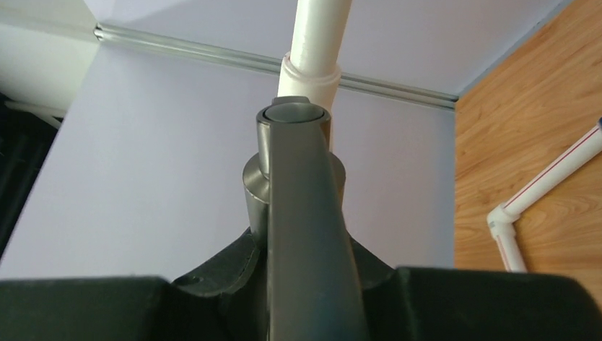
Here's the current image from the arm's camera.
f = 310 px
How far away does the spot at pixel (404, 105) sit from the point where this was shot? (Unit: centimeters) 81.4cm
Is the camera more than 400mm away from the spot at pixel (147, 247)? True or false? True
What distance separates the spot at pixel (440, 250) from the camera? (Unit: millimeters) 721mm
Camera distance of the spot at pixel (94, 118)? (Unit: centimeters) 71.8cm
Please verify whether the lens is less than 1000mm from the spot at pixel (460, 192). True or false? True
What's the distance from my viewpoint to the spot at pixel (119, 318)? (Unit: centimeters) 3.1cm
